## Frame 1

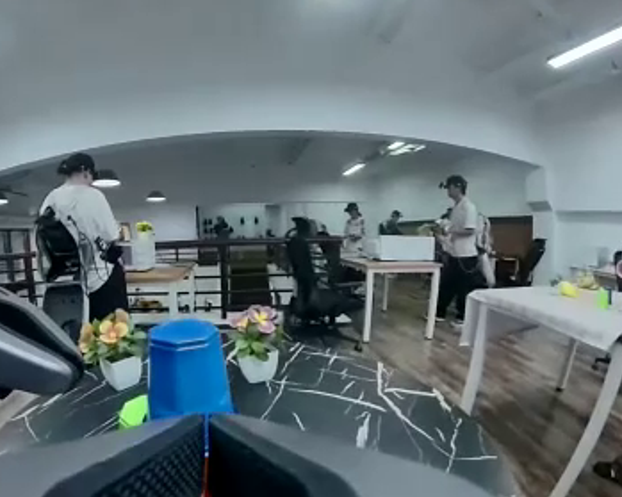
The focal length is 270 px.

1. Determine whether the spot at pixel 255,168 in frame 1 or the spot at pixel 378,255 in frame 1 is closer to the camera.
That's the spot at pixel 378,255 in frame 1.
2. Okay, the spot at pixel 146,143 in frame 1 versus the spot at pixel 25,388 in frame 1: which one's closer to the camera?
the spot at pixel 25,388 in frame 1
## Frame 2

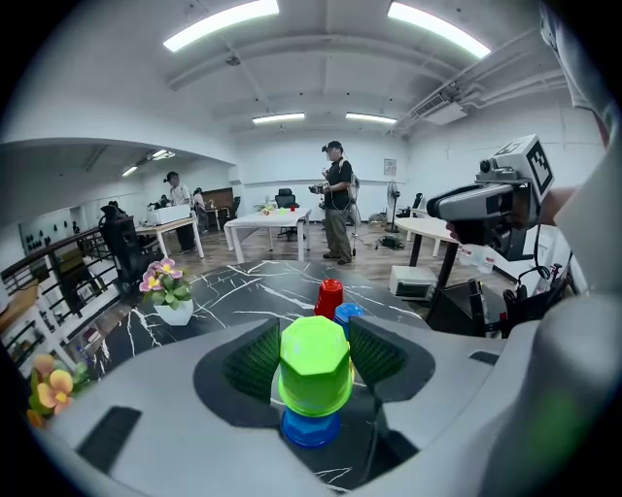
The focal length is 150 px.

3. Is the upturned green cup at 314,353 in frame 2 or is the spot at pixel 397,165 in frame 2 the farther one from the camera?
the spot at pixel 397,165 in frame 2
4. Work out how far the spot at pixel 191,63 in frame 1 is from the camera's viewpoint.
Its depth is about 2.32 m.
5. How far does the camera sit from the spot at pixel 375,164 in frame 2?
I'd estimate 3.92 m.
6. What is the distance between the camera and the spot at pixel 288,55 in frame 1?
Depth: 2.62 m.
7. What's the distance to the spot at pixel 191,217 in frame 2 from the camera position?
About 2.22 m.
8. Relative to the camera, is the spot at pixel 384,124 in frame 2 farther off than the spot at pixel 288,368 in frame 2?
yep
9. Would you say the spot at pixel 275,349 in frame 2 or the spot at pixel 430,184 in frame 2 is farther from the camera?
The spot at pixel 430,184 in frame 2 is more distant.
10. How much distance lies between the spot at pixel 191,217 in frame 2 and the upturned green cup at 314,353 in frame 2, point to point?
Approximately 3.13 m.
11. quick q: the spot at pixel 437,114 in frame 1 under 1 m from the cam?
nope
